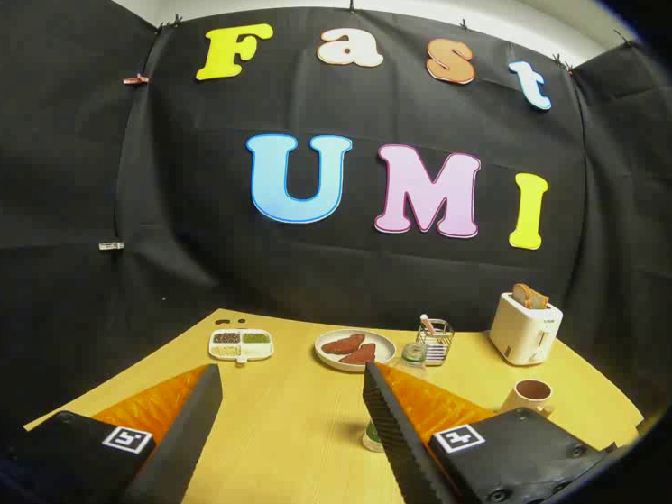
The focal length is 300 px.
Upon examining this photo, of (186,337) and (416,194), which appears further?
(416,194)

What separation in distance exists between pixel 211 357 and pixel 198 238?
1.668 feet

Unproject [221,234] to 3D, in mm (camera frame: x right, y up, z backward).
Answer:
(-387, 67, -948)

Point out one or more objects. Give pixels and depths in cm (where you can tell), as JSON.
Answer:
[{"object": "white toaster", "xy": [526, 327], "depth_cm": 63.4}, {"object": "small wire rack", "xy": [434, 339]}, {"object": "white divided tray", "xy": [239, 343], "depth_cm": 69.0}, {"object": "coaster", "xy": [373, 437]}, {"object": "table", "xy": [291, 461], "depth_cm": 32.6}, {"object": "cup", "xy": [530, 398]}]

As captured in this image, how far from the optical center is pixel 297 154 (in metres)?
0.932

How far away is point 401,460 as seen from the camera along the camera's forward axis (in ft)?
0.247

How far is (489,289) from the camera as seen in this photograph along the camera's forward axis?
984 millimetres

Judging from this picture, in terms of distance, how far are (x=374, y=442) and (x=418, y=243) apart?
2.417ft

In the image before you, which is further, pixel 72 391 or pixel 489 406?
pixel 72 391

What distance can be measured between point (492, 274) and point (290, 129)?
928 millimetres

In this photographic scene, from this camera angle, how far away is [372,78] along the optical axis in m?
0.925

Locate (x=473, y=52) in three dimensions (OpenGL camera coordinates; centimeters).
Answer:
(66.1, 101.2, -92.3)

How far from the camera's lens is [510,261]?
98.5 cm

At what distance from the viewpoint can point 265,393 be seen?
0.516 meters

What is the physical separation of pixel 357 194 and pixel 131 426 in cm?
93.6

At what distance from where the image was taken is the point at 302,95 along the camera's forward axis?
920 mm

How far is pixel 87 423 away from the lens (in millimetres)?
53

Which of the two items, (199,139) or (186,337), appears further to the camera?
(199,139)
